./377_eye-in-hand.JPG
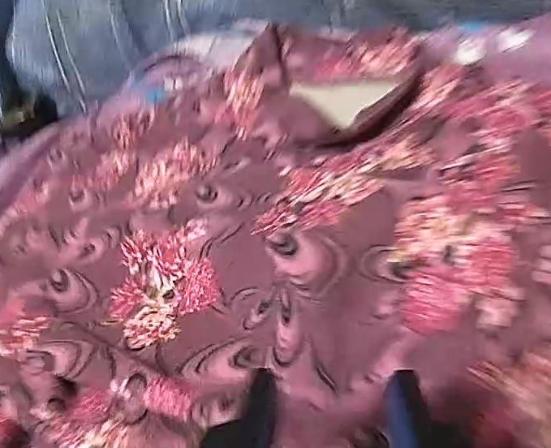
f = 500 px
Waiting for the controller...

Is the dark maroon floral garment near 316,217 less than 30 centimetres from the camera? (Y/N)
Y
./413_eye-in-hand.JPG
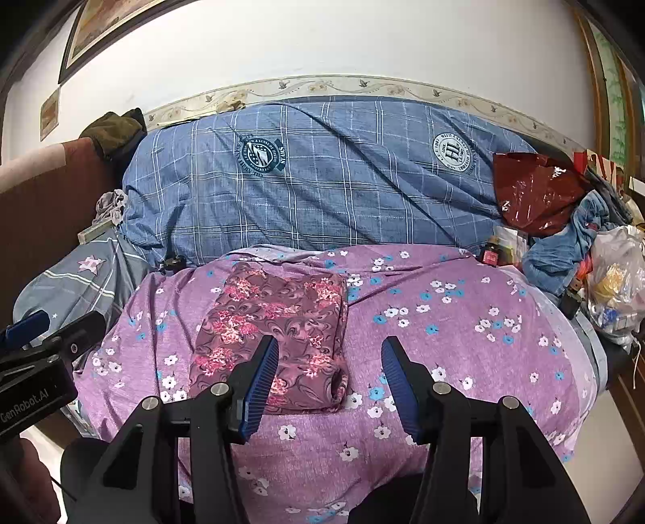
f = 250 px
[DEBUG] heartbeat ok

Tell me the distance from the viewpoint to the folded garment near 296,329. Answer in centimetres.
That's 34.1 centimetres.
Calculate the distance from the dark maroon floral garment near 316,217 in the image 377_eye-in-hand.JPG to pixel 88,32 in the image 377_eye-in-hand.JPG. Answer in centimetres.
Looks like 36.0 centimetres.
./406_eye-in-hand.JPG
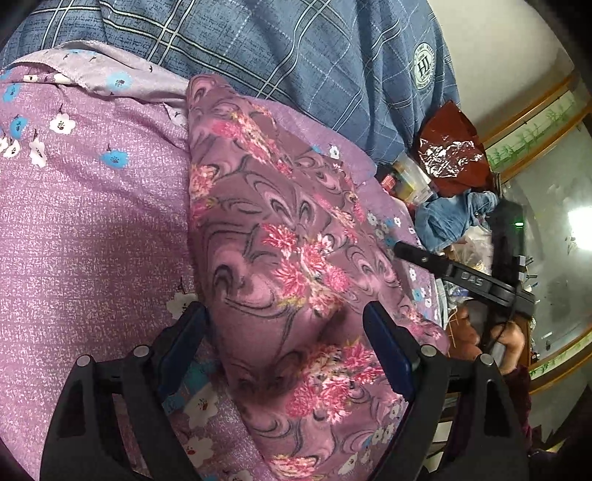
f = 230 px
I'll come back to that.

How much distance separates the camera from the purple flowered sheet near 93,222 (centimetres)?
9.4 centimetres, roughly.
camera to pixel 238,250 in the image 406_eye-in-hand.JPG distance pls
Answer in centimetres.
10.9 centimetres.
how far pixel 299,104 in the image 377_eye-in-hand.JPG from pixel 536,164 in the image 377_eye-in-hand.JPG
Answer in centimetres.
The distance is about 14.3 centimetres.
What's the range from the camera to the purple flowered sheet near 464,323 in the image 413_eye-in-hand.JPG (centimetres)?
Looks like 38.4 centimetres.
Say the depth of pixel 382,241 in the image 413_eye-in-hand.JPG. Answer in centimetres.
It's about 62.5 centimetres away.
